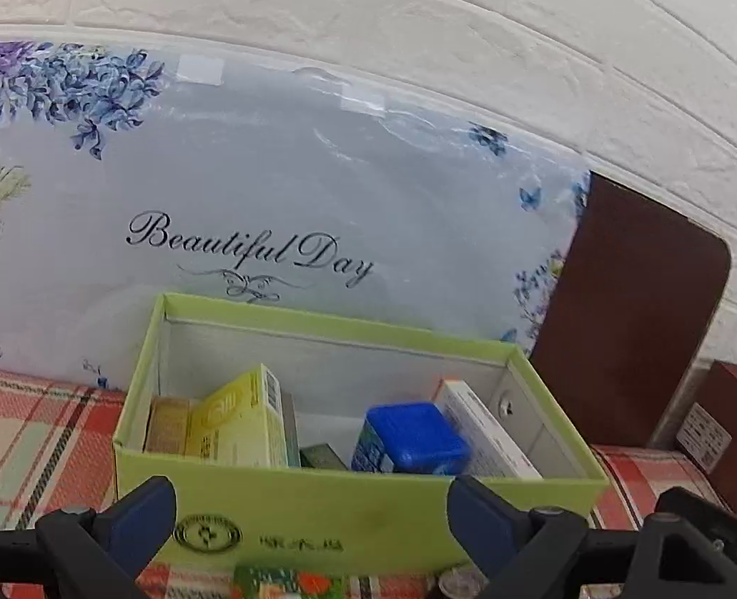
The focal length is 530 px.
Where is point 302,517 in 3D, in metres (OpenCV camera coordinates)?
(-0.032, 0.107, 0.246)

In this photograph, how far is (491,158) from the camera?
0.364 m

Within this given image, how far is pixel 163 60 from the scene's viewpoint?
0.300 metres

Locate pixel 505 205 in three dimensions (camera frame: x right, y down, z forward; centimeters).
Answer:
(10.1, -7.0, 38.0)

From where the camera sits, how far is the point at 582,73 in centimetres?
37.1

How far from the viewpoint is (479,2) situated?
338mm

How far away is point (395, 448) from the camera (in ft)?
1.044

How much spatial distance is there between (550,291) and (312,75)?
0.247 metres

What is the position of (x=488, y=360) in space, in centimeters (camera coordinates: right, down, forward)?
(9.7, 4.7, 41.7)

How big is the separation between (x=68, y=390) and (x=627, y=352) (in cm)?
48.9

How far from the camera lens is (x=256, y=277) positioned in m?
0.369

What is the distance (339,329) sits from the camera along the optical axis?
15.00 inches

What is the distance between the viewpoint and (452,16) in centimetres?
34.0

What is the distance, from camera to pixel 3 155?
29.2 centimetres

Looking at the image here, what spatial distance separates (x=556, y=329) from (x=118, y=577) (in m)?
0.419

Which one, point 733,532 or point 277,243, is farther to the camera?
point 277,243

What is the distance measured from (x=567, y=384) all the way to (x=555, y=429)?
129 millimetres

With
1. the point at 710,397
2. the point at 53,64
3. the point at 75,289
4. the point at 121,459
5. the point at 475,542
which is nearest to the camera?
the point at 475,542

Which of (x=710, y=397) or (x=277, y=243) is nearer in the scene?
(x=277, y=243)

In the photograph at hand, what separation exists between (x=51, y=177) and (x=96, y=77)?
0.246ft

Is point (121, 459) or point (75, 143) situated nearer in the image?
point (121, 459)

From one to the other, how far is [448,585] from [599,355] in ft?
0.886

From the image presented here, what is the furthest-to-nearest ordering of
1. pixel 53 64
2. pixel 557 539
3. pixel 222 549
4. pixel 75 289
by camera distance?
pixel 75 289 → pixel 53 64 → pixel 222 549 → pixel 557 539
